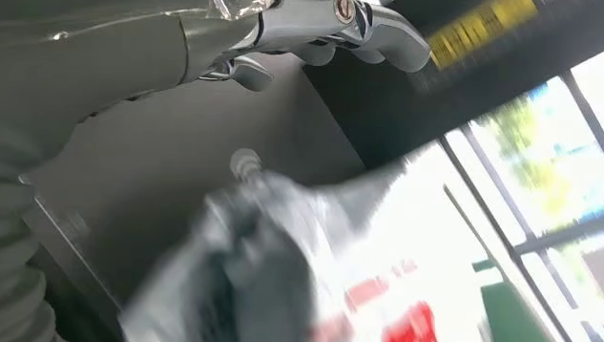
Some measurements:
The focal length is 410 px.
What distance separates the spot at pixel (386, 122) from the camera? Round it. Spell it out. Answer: Forty-two centimetres.
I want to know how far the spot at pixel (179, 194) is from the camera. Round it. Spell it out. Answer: Twenty-five centimetres.
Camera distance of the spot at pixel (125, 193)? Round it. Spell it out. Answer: Twenty-three centimetres.
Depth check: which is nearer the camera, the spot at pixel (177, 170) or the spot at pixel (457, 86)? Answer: The spot at pixel (177, 170).
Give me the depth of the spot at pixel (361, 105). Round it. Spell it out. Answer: Forty-three centimetres.
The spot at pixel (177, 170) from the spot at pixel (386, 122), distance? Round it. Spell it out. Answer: Twenty-three centimetres.
